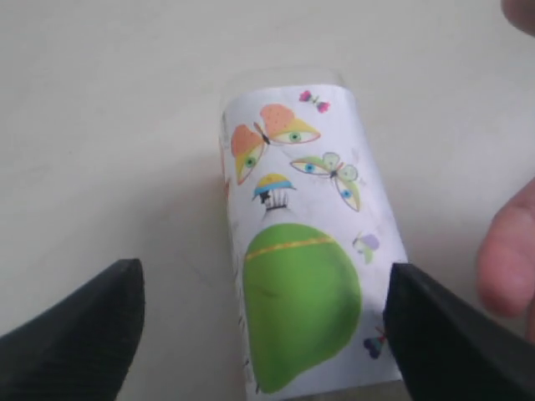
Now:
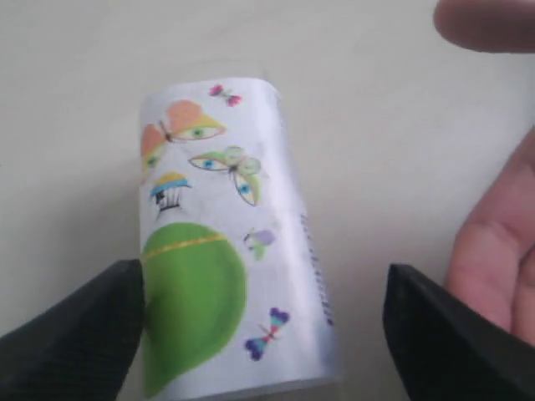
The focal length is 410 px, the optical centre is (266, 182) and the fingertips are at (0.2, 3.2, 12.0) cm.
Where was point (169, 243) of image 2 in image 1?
[280, 242]
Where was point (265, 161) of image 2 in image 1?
[360, 168]
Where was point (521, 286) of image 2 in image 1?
out of view
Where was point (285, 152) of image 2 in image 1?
[373, 160]
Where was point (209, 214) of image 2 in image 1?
[316, 216]
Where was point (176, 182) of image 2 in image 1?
[281, 184]
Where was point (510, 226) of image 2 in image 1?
out of view
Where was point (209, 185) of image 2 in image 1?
[313, 188]
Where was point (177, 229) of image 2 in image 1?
[287, 229]
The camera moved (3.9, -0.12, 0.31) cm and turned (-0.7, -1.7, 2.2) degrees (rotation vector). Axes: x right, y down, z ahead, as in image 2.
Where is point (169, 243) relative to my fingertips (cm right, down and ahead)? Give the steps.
In image 1: (280, 242)
Lens distortion: small
With the camera's turn undone = (280, 242) rotated by (0.7, 1.7, -2.2) degrees = (294, 236)
Disparity in x = 294 − 169 = 125 px
Pixels from centre = 294 − 266 = 28 px
Depth = (focal length × move right − pixels from centre × move ahead) ÷ disparity = (410 × 3.9 − 28 × 0.31) ÷ 125 = (1599 − 8.68) ÷ 125 = 1590.32 ÷ 125 = 12.7 cm
Right of the camera = (x − centre x) × depth ÷ focal length = (169 − 266) × 12.7 ÷ 410 = -3.0 cm
Down from the camera = (y − centre y) × depth ÷ focal length = (243 − 182) × 12.7 ÷ 410 = 1.9 cm
From the fingertips = (right, down, depth) − fingertips = (-3.0, 1.9, 12.7) − (0.2, 3.2, 12.0) = (-3.2, -1.3, 0.7) cm
Is that point where the fingertips would close? maybe
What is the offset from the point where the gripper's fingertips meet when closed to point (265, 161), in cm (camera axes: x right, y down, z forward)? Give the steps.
In image 1: (360, 168)
Lens distortion: small
With the camera's turn undone = (360, 168) rotated by (0.7, 1.7, -2.2) degrees = (372, 159)
Disparity in x = 372 − 265 = 107 px
Pixels from centre = 372 − 266 = 106 px
Depth = (focal length × move right − pixels from centre × move ahead) ÷ disparity = (410 × 3.9 − 106 × 0.31) ÷ 107 = (1599 − 32.86) ÷ 107 = 1566.14 ÷ 107 = 14.6 cm
Right of the camera = (x − centre x) × depth ÷ focal length = (265 − 266) × 14.6 ÷ 410 = 0.0 cm
Down from the camera = (y − centre y) × depth ÷ focal length = (161 − 182) × 14.6 ÷ 410 = -0.7 cm
From the fingertips = (right, down, depth) − fingertips = (0.0, -0.7, 14.6) − (0.2, 3.2, 12.0) = (-0.2, -3.9, 2.6) cm
Is that point where the fingertips would close? no
